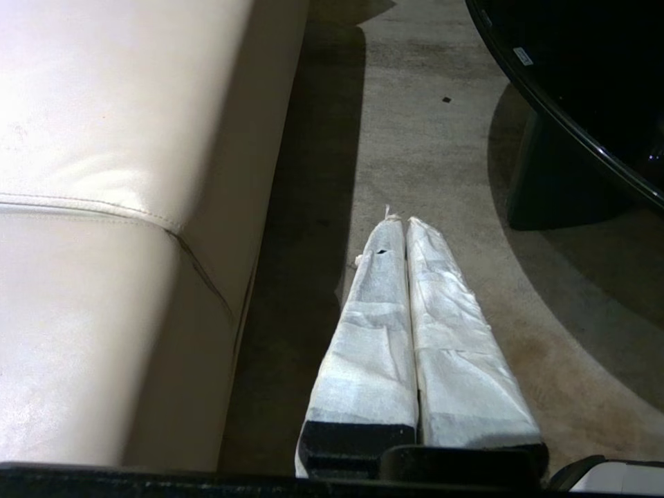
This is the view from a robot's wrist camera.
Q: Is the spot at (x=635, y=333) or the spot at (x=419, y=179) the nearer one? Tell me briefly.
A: The spot at (x=635, y=333) is the nearer one.
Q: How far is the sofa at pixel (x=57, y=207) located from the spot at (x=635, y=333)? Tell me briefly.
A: 32.7 inches
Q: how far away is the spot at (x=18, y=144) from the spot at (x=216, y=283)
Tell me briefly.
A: Close to 7.9 inches.
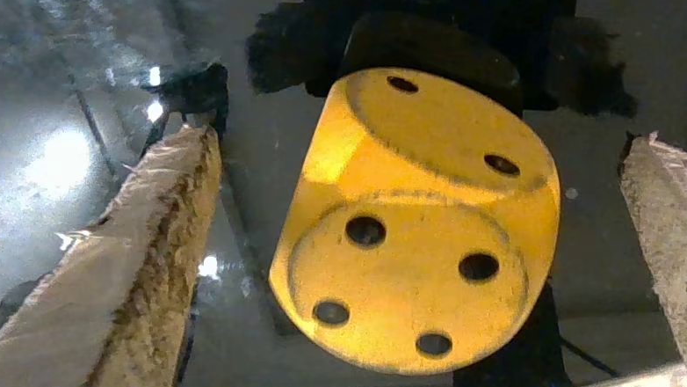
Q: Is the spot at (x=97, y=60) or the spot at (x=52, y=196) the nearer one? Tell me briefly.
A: The spot at (x=97, y=60) is the nearer one.
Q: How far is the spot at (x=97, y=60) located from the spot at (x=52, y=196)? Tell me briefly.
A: 2.1 inches
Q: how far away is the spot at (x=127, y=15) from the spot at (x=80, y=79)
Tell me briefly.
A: Close to 1.0 inches.
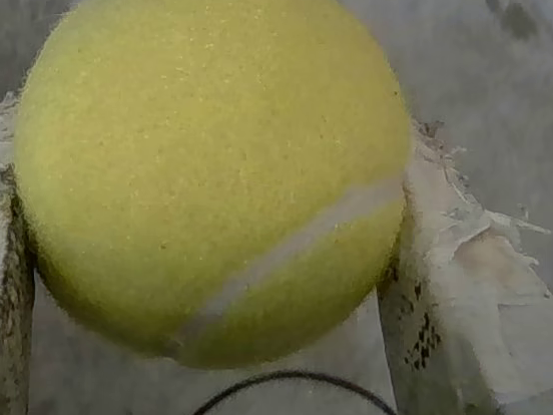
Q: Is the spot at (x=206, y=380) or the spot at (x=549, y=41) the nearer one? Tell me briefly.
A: The spot at (x=206, y=380) is the nearer one.
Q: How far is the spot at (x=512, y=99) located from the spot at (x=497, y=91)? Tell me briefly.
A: 0.7 inches
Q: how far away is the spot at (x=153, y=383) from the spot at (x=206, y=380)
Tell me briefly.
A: Close to 2.1 inches.
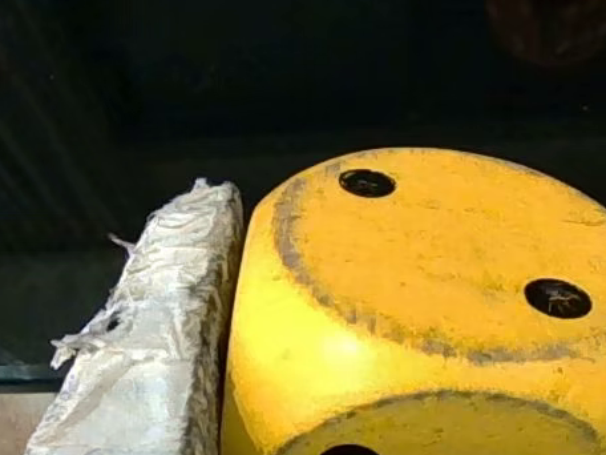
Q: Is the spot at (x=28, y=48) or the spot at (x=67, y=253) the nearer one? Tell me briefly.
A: The spot at (x=67, y=253) is the nearer one.
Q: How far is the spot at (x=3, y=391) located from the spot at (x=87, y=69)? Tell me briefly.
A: 5.3 inches
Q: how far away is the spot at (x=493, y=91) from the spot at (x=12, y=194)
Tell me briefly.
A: Close to 7.3 inches.
